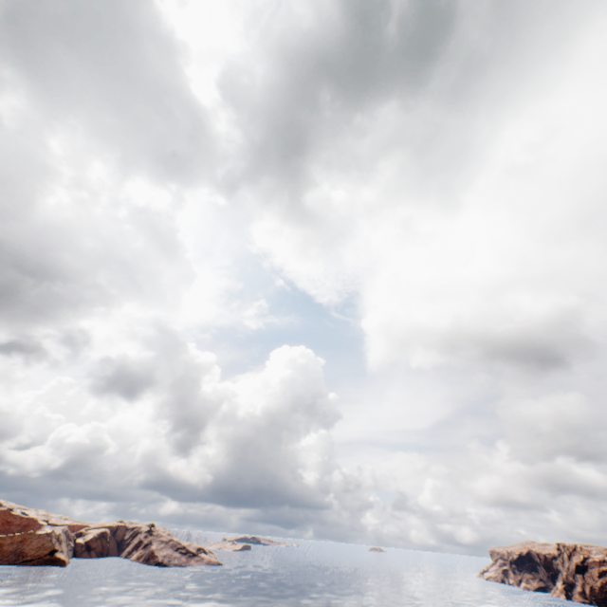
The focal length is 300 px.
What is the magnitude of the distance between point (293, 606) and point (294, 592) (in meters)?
16.9

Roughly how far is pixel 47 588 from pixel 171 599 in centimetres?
2549

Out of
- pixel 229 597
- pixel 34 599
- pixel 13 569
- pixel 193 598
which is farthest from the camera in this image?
pixel 13 569

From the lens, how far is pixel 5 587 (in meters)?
59.9

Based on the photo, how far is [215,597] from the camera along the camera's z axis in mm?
66312

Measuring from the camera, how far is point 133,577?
261 feet

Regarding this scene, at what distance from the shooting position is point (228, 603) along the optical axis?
61.7 metres

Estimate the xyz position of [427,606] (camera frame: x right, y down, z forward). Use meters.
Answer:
(30.36, 74.32, 74.44)

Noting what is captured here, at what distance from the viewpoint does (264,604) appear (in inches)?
2504

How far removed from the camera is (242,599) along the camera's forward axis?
65.9 metres

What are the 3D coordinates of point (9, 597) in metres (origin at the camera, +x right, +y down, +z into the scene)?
(-52.09, 52.09, 53.69)

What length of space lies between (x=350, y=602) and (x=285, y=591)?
56.0 ft

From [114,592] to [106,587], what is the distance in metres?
5.19

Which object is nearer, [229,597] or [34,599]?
[34,599]

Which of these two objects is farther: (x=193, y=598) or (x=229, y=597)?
(x=229, y=597)

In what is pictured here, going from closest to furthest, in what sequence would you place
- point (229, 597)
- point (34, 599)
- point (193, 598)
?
1. point (34, 599)
2. point (193, 598)
3. point (229, 597)

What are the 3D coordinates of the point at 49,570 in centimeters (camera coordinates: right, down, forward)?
(-6599, 6944, 7894)

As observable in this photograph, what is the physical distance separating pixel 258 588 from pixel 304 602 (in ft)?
57.1

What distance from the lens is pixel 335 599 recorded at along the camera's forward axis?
73188mm

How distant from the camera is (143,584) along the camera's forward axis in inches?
2840

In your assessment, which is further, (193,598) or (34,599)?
(193,598)

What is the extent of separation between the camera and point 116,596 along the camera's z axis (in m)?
60.4

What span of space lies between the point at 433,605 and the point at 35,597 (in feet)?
286
